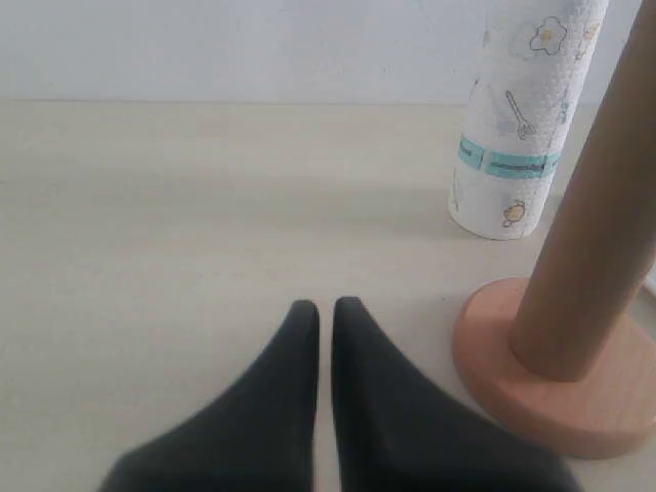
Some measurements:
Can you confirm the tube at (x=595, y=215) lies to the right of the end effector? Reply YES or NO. YES
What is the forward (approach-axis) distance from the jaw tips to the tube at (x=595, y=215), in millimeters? approx. 132 millimeters
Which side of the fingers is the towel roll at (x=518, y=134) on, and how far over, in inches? right 5.7 inches
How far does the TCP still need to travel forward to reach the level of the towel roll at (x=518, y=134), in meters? approx. 0.286 meters
